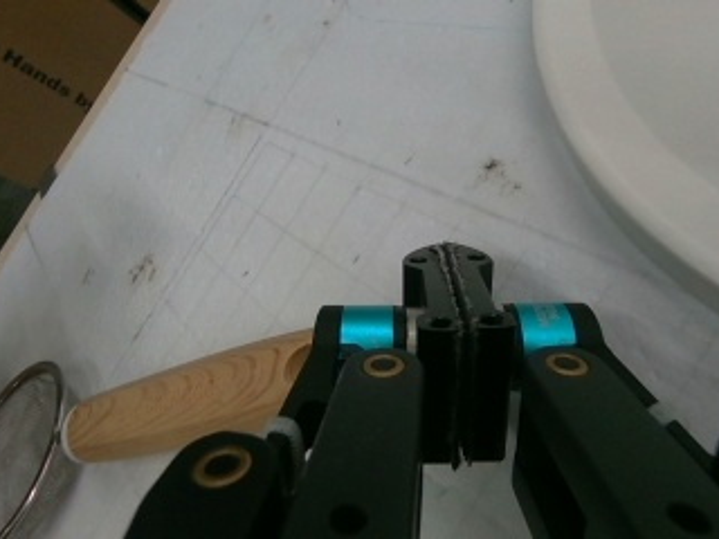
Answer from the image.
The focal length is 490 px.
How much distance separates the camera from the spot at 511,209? I'd say 11.1cm.
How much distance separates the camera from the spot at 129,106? Estimated at 30.7cm.
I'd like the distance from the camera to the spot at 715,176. Roughly 7.6cm from the viewpoint.
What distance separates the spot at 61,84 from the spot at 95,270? roughly 155.7cm
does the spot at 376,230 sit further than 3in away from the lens yes
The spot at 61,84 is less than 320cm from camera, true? yes
